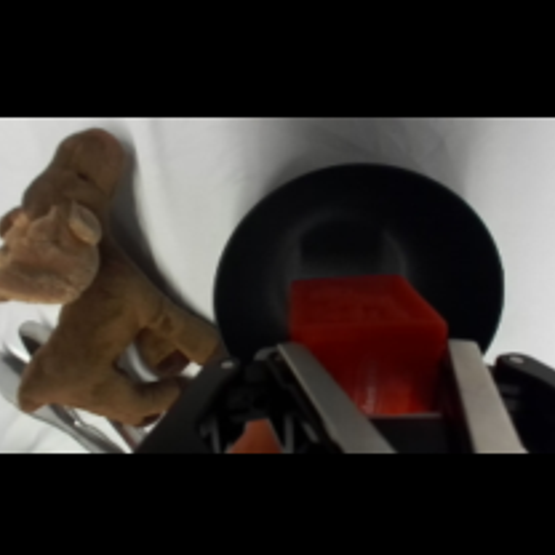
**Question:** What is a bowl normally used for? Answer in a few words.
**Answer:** Holding or serving food

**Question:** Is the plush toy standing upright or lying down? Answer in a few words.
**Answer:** Lying down

**Question:** Estimate how far point (28, 382) lies from the black bowl at pixel (361, 260) in the physical scene. Round it. Answer in a sentence.
**Answer:** As the crow flies, the black bowl at pixel (361, 260) to point (28, 382) is 0.23 metres.

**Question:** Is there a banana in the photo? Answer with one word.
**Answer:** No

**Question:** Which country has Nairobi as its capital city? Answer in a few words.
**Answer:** Kenya

**Question:** In this picture, how far from the camera is point (414, 262)? Round it. Tell me briefly.
**Answer:** The camera is separated from point (414, 262) by 0.23 metres.

